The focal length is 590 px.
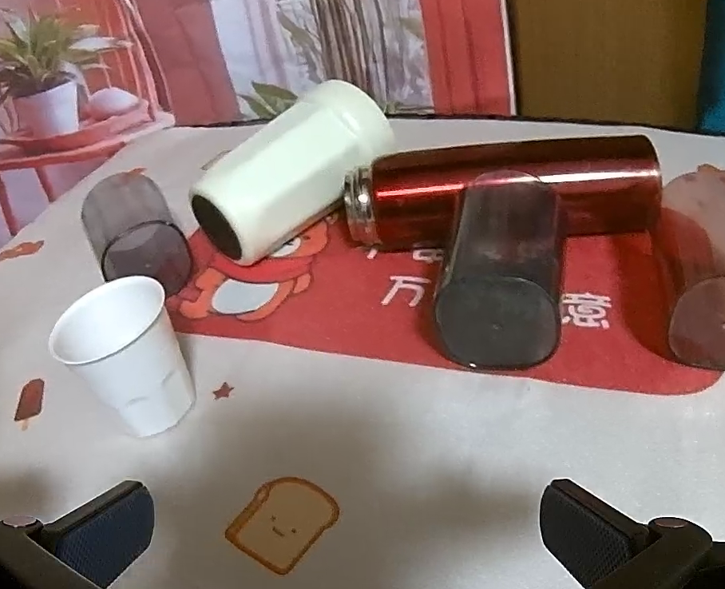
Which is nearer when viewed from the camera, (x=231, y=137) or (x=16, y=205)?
(x=231, y=137)

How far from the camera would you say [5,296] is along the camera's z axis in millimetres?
460

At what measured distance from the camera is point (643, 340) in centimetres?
29.7

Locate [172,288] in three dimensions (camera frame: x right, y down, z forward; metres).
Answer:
(-0.133, -0.006, 0.405)

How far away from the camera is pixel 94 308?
304 millimetres

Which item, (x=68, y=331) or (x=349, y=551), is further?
(x=68, y=331)

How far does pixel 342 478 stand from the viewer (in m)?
0.27

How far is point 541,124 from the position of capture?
0.53 m

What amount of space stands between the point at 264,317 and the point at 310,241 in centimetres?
8.3

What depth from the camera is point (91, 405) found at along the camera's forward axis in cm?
33.1

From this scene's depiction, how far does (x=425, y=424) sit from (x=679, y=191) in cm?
20.2

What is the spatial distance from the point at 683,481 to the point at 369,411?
156mm

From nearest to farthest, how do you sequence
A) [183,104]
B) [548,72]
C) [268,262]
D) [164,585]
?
[164,585] → [268,262] → [548,72] → [183,104]

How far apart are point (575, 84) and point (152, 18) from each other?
58.1 centimetres

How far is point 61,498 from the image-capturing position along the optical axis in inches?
10.92

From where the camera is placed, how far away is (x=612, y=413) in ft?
0.87

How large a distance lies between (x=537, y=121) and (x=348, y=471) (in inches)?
15.86

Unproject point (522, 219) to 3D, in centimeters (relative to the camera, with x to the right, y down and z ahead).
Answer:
(8.3, -4.0, 30.4)

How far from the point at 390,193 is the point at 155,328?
0.17 meters

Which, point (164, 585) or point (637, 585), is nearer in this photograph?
point (637, 585)

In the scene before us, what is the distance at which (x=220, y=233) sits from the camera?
40.0cm

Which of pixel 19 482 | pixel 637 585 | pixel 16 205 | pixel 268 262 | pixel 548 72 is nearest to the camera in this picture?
pixel 637 585

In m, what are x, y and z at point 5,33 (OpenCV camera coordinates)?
(-0.571, -0.439, 0.779)
